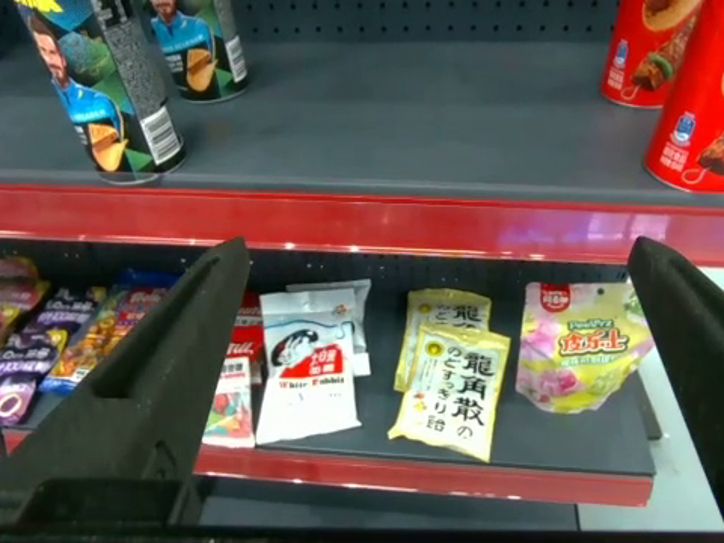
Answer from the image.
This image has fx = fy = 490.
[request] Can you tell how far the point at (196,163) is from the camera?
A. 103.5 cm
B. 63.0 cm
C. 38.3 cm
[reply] C
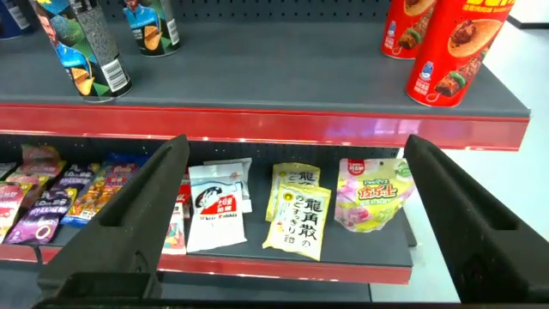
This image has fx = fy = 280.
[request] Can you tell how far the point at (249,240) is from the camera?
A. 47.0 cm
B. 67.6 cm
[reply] B
